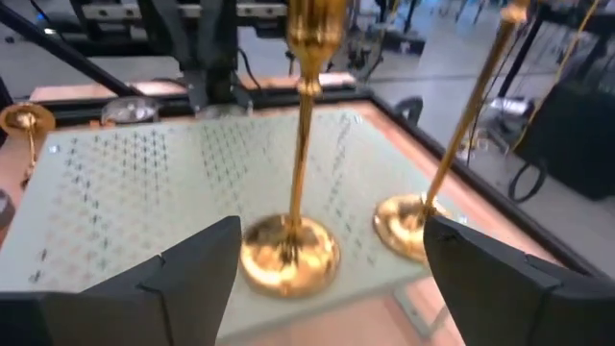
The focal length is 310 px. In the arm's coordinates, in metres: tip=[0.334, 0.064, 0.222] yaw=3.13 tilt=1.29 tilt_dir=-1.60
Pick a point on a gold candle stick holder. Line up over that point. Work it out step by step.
Gold candle stick holder: at (289, 259)
Where the gripper would land: (310, 345)
Error right in the image: about -0.013 m
Error up in the image: about 0.043 m
Image right, in the arm's axes = (cos(yaw), sin(yaw)) = (cos(3.13), sin(3.13)) = (-1.000, 0.012)
Image up, in the arm's axes = (-sin(yaw), cos(yaw)) = (-0.012, -1.000)
Move = error right * image right + error up * image up = -0.013 * (-1.000, 0.012) + 0.043 * (-0.012, -1.000) = (0.012, -0.043) m
Goal = tip + move = (0.334, 0.064) + (0.012, -0.043) = (0.346, 0.021) m
Length of the move = sqrt(0.012^2 + (-0.043)^2) = 0.045 m
Lined up before moving (within 0.02 m)? 0.045 >= 0.02, so no
